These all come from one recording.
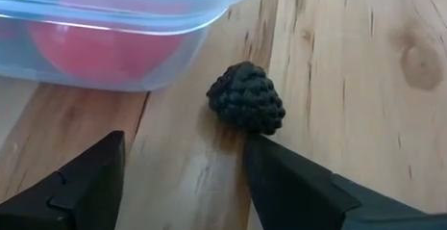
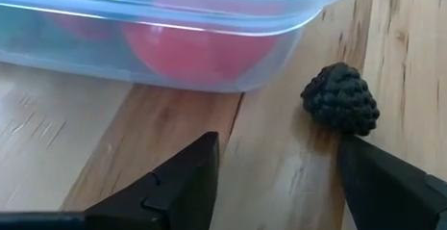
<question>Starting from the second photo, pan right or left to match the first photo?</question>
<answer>right</answer>
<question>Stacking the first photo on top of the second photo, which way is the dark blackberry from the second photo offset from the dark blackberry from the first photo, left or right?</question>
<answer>right</answer>
